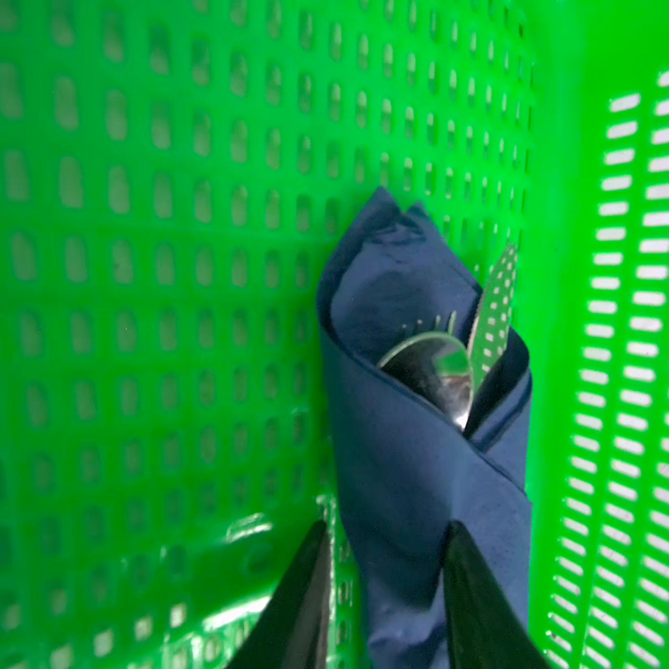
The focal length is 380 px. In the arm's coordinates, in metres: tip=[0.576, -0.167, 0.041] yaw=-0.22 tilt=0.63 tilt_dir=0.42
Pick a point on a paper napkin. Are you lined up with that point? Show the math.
Paper napkin: at (416, 463)
Spot straight below the gripper: (388, 547)
Gap right in the image: about 0.001 m
Gap up in the image: about 0.025 m
Image right, in the arm's axes = (cos(yaw), sin(yaw)) = (cos(-0.22), sin(-0.22)) = (0.976, -0.218)
Image up, in the arm's axes = (-sin(yaw), cos(yaw)) = (0.218, 0.976)
Move = gap right * image right + gap up * image up = 0.001 * (0.976, -0.218) + 0.025 * (0.218, 0.976) = (0.006, 0.024) m
Goal = tip + move = (0.576, -0.167) + (0.006, 0.024) = (0.582, -0.143) m
Length of the move = sqrt(0.006^2 + 0.024^2) = 0.025 m
Lined up (within 0.02 m)? 0.025 >= 0.02, so no
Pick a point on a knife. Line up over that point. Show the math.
Knife: at (494, 307)
Spot straight below the gripper: (388, 547)
Gap right in the image: about 0.038 m
Gap up in the image: about 0.055 m
Image right, in the arm's axes = (cos(yaw), sin(yaw)) = (cos(-0.22), sin(-0.22)) = (0.976, -0.218)
Image up, in the arm's axes = (-sin(yaw), cos(yaw)) = (0.218, 0.976)
Move = gap right * image right + gap up * image up = 0.038 * (0.976, -0.218) + 0.055 * (0.218, 0.976) = (0.049, 0.045) m
Goal = tip + move = (0.576, -0.167) + (0.049, 0.045) = (0.625, -0.122) m
Length of the move = sqrt(0.049^2 + 0.045^2) = 0.067 m
Already lined up (within 0.02 m)? 0.067 >= 0.02, so no
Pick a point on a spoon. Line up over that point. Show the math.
Spoon: at (435, 371)
Spot straight below the gripper: (388, 547)
Gap right in the image: about 0.011 m
Gap up in the image: about 0.041 m
Image right, in the arm's axes = (cos(yaw), sin(yaw)) = (cos(-0.22), sin(-0.22)) = (0.976, -0.218)
Image up, in the arm's axes = (-sin(yaw), cos(yaw)) = (0.218, 0.976)
Move = gap right * image right + gap up * image up = 0.011 * (0.976, -0.218) + 0.041 * (0.218, 0.976) = (0.020, 0.038) m
Goal = tip + move = (0.576, -0.167) + (0.020, 0.038) = (0.596, -0.129) m
Length of the move = sqrt(0.020^2 + 0.038^2) = 0.043 m
Already lined up (within 0.02 m)? 0.043 >= 0.02, so no
